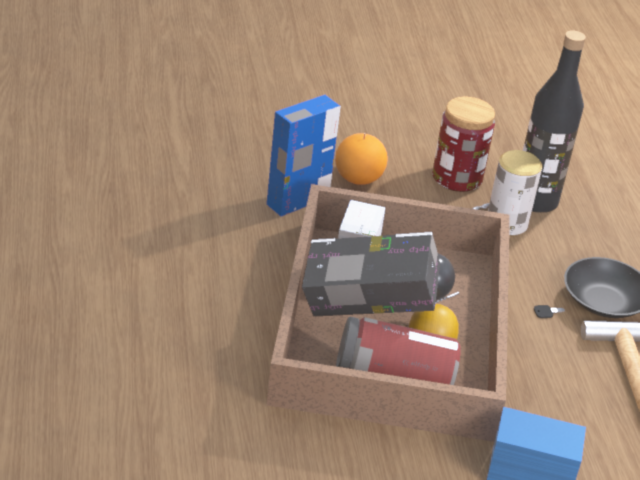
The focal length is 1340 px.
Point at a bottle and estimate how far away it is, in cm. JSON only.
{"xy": [556, 124], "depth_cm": 203.7}
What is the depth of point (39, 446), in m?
1.646
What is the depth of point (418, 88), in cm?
240.5
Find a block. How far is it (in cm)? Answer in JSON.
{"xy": [535, 448], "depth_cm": 162.2}
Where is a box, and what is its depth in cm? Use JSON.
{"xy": [372, 275], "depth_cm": 176.3}
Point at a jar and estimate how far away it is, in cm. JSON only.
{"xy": [398, 351], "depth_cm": 172.1}
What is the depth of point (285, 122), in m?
1.966
